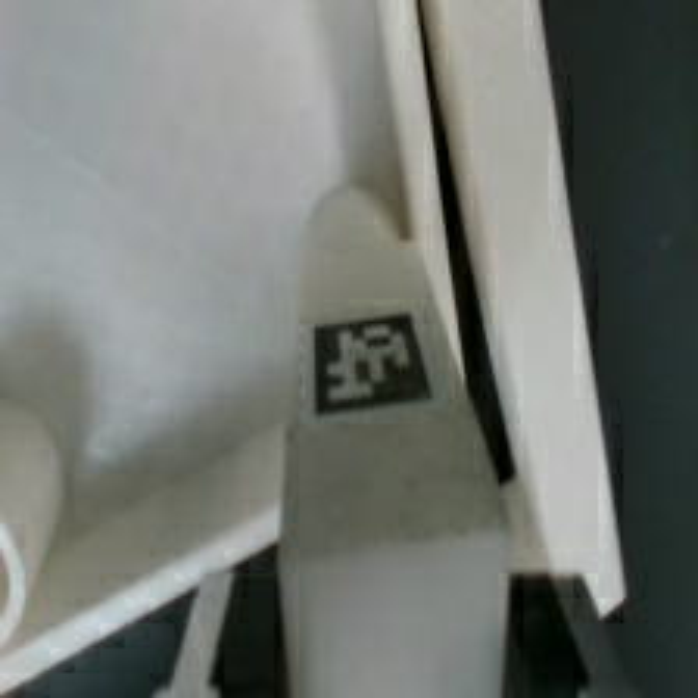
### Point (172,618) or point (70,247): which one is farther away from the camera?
Point (172,618).

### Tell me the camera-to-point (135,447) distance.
Maybe 158 mm.

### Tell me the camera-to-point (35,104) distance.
130 mm, roughly.

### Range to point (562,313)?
Its depth is about 127 mm.

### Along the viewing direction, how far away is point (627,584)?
It's roughly 192 mm from the lens.

